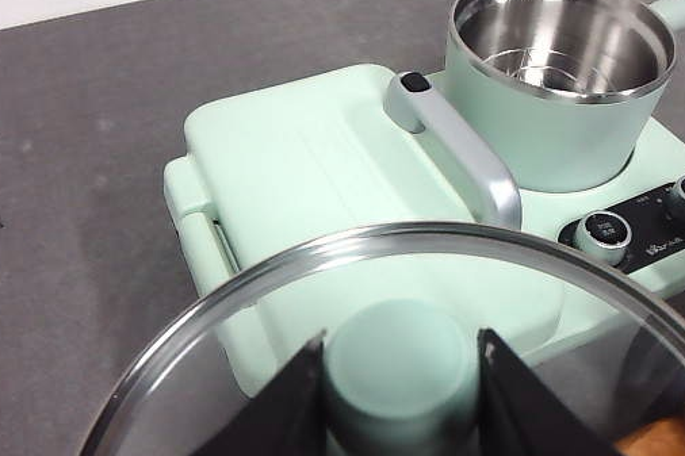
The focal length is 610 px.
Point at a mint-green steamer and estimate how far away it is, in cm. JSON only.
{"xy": [555, 112], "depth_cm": 38.8}
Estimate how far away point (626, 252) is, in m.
0.402
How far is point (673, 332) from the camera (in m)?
0.162
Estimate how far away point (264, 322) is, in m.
0.181
